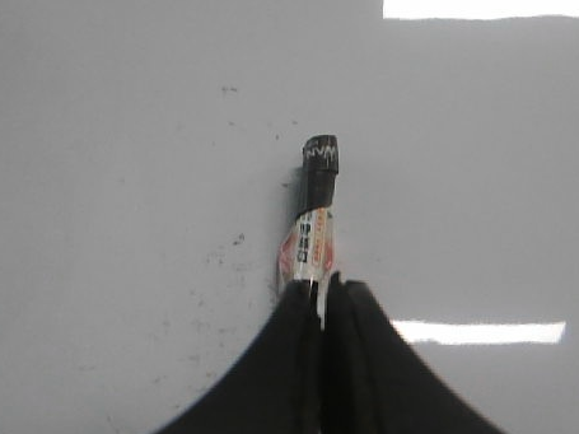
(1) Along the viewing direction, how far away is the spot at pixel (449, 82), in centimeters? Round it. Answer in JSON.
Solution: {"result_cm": 37}
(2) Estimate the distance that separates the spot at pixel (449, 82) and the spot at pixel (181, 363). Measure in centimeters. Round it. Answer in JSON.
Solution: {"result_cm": 23}
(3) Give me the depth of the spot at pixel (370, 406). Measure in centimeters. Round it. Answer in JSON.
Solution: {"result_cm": 8}
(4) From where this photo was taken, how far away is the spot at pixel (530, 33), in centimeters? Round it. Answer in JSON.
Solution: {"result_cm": 38}
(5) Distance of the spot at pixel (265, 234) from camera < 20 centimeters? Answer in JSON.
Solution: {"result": false}
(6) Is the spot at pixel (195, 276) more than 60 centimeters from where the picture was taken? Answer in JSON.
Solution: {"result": false}
